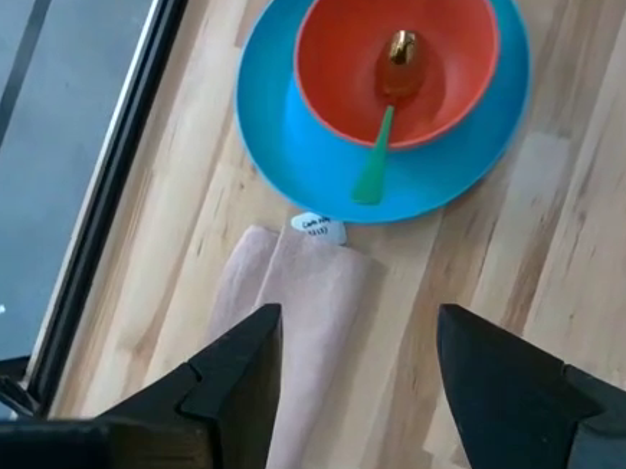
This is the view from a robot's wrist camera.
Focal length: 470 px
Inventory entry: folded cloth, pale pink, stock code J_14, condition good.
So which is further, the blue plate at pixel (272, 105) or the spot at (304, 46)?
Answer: The blue plate at pixel (272, 105)
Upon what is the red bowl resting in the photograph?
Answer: The red bowl is resting on a blue plate.
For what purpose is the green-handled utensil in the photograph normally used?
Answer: It is normally used for scooping, stirring or eating food.
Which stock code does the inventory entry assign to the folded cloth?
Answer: Stock code J_14
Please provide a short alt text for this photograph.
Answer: Colourful tableware and a folded pale pink cloth lie on a wooden surface before a dark gripper.
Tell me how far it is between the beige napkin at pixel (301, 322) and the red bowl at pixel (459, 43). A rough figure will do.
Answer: 27 centimeters
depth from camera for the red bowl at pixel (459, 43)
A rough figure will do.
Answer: 38 centimeters
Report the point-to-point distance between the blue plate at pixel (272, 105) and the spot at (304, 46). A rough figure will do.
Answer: 8 centimeters
